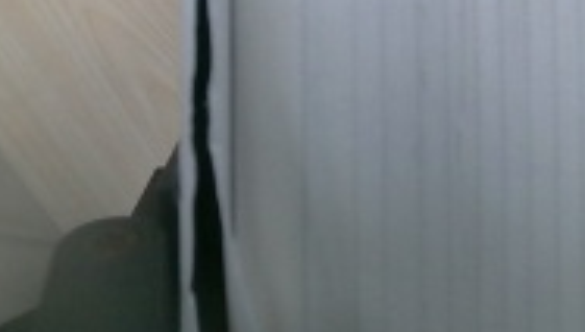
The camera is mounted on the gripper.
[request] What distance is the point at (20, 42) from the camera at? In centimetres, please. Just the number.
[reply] 30.2
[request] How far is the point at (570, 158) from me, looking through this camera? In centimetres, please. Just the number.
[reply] 6.2
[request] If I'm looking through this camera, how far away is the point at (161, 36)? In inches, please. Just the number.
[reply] 11.6
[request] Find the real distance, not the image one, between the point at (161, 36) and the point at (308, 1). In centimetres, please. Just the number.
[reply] 24.1
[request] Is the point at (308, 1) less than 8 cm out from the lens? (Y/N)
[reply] Y.
